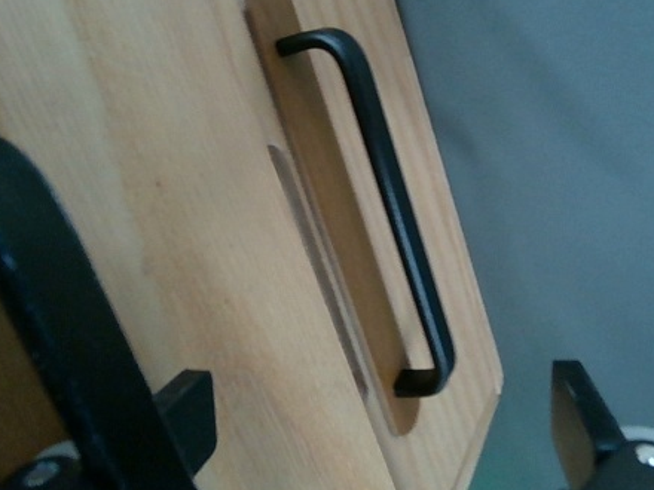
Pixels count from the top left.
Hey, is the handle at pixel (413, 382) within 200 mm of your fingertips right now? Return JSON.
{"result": true}

